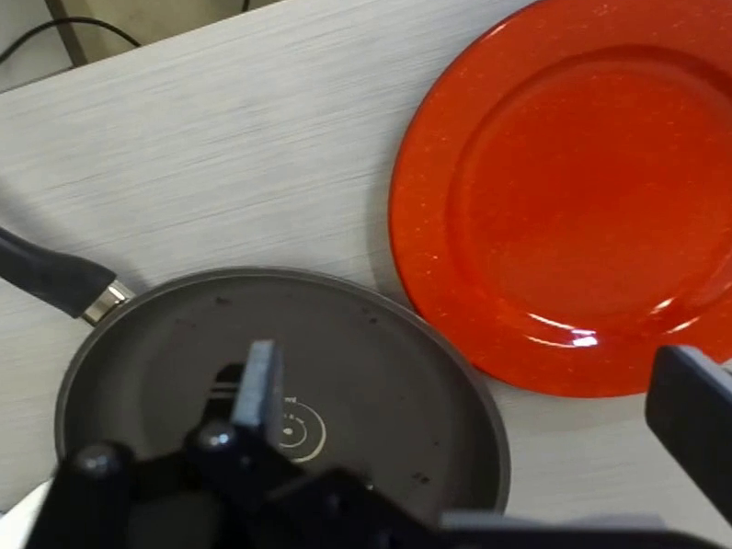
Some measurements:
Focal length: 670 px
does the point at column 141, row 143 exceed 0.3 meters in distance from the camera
yes
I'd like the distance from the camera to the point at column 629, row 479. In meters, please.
about 0.508 meters
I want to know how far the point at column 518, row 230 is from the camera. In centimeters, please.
about 42.8 centimeters
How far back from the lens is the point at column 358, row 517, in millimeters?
about 89 millimeters
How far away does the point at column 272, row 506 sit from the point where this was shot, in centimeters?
about 9.2 centimeters
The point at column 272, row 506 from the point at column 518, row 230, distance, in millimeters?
about 358 millimeters
